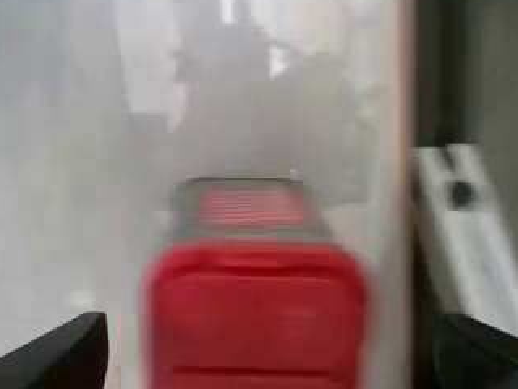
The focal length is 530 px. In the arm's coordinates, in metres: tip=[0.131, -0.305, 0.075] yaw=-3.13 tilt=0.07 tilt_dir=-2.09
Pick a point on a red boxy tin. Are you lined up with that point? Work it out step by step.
Red boxy tin: at (254, 365)
Where the gripper would land: (275, 331)
Error right in the image: about -0.004 m
Error up in the image: about -0.008 m
Image right, in the arm's axes = (cos(yaw), sin(yaw)) = (cos(-3.13), sin(-3.13)) = (-1.000, -0.012)
Image up, in the arm's axes = (-sin(yaw), cos(yaw)) = (0.012, -1.000)
Move = error right * image right + error up * image up = -0.004 * (-1.000, -0.012) + (-0.008) * (0.012, -1.000) = (0.004, 0.008) m
Target = tip + move = (0.131, -0.305) + (0.004, 0.008) = (0.135, -0.297) m
Length of the move = sqrt(0.004^2 + 0.008^2) = 0.009 m
Lined up (within 0.02 m)? 0.009 < 0.02, so yes
